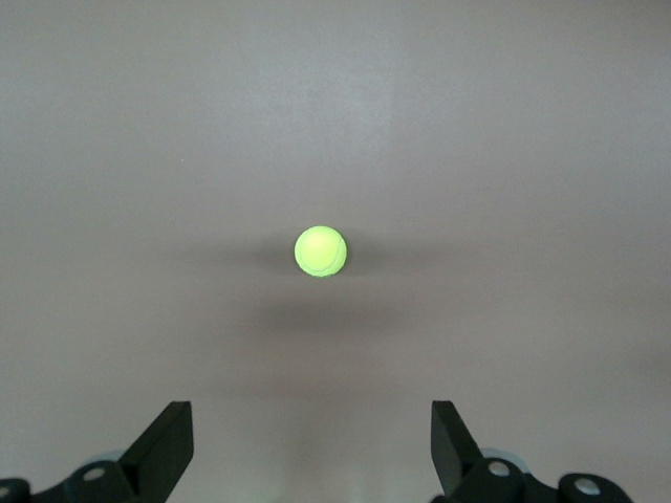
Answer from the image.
Determine whether the ball is narrower than 10 cm.
[A] No
[B] Yes
Answer:
B
Quick one: depth of the ball?
[A] 70 cm
[B] 32 cm
[C] 47 cm
[D] 103 cm
Answer:
C
